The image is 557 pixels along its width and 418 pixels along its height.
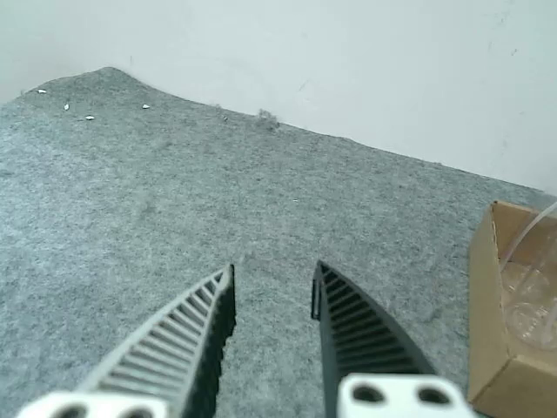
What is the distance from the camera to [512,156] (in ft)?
1.406

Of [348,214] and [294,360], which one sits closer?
[294,360]

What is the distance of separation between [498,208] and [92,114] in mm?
416

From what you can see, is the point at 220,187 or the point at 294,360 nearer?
the point at 294,360

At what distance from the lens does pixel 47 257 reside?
10.87 inches

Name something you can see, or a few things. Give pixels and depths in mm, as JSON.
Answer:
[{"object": "pale wall", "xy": [348, 52], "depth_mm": 431}]

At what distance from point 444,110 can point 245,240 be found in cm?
27.2

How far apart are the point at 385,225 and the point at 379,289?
0.256ft

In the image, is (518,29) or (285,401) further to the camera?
(518,29)

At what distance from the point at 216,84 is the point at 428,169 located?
0.922ft

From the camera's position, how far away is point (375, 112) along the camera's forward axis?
1.493 feet

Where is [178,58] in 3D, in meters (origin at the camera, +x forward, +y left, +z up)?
(0.507, 0.126, 0.197)

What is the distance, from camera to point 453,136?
1.437 feet

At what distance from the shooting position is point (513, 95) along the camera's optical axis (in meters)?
0.393

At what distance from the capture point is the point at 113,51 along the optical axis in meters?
0.536

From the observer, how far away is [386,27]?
0.403 metres

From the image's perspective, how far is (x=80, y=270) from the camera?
27.0 centimetres

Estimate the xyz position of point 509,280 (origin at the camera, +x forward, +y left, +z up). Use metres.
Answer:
(0.305, -0.180, -0.053)
